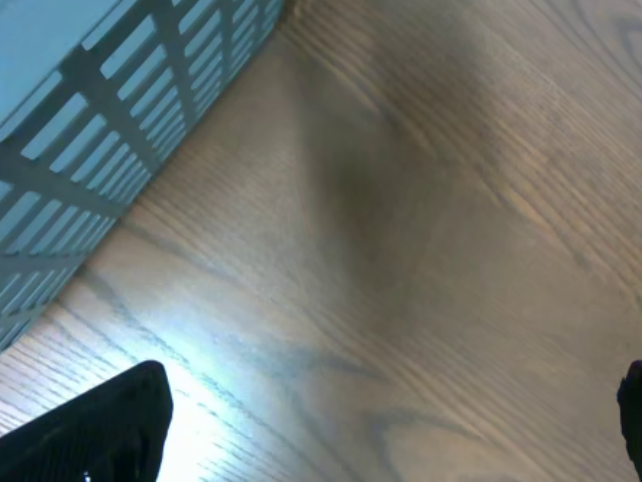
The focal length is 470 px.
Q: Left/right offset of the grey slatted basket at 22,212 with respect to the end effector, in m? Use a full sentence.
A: Measured sideways from the fingers, the position of the grey slatted basket at 22,212 is 0.143 metres to the left.
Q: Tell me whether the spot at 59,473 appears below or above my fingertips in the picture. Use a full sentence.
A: The spot at 59,473 appears below the fingertips in the picture.
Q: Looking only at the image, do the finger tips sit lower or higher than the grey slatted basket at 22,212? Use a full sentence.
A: The finger tips are lower in the image.
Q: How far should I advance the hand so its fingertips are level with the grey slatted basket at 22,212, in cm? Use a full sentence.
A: Depth-wise, along the approach, the grey slatted basket at 22,212 lies in front of the fingers by 9.3 centimetres.
